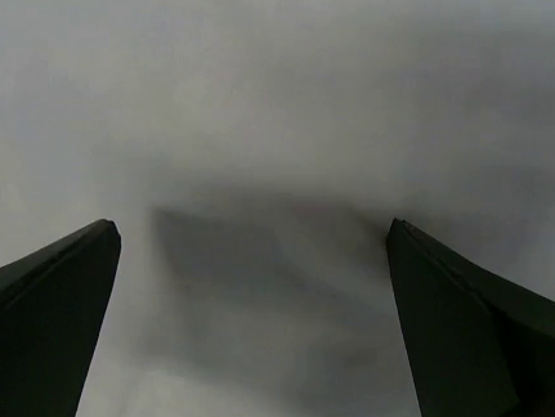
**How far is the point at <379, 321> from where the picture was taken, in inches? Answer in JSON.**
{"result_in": 6.3}

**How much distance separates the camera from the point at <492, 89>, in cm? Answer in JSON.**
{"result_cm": 12.8}

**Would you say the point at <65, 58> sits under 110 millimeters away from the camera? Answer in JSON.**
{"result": false}

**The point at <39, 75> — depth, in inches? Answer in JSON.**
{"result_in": 6.3}

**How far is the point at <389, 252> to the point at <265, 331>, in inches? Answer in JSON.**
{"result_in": 2.0}

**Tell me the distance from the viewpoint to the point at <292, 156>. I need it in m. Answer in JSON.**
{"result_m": 0.148}

